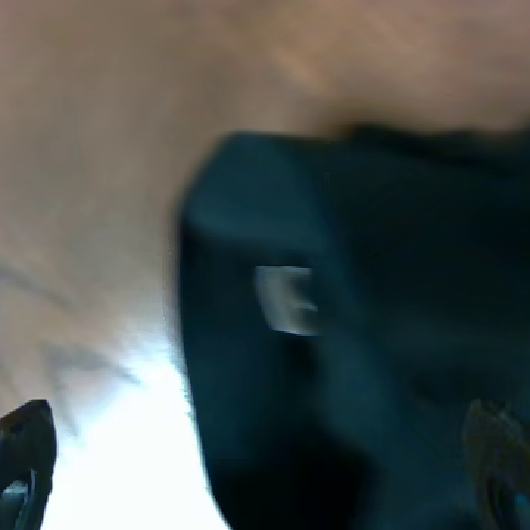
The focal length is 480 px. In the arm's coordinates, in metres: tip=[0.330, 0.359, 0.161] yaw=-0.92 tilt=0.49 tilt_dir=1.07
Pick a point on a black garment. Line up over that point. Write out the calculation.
Black garment: at (517, 258)
Going straight down, the gripper lands at: (314, 344)
Error right in the picture ≈ 0.090 m
Error up in the picture ≈ 0.039 m
Picture right, in the arm's axes = (cos(yaw), sin(yaw)) = (cos(-0.92), sin(-0.92)) = (0.606, -0.796)
Picture up, in the arm's axes = (-sin(yaw), cos(yaw)) = (0.796, 0.606)
Move = error right × picture right + error up × picture up = 0.090 × (0.606, -0.796) + 0.039 × (0.796, 0.606) = (0.086, -0.048) m
Goal = tip + move = (0.330, 0.359) + (0.086, -0.048) = (0.416, 0.311) m
Length of the move = √(0.086² + (-0.048)²) = 0.098 m
Lined up already (within 0.02 m)? 0.098 ≥ 0.02, so no
